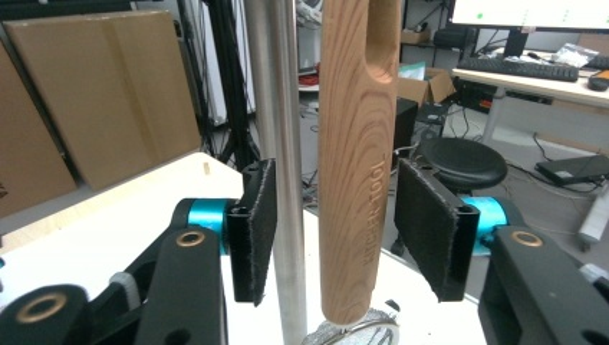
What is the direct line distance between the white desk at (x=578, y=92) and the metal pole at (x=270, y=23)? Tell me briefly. They're about 137.9 centimetres apart.
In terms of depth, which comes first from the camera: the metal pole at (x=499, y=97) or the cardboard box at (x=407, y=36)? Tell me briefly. The nearer one is the metal pole.
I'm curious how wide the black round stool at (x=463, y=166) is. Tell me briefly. I'd estimate 25.7 centimetres.
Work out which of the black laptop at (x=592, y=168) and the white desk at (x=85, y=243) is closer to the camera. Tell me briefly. Should be the white desk.
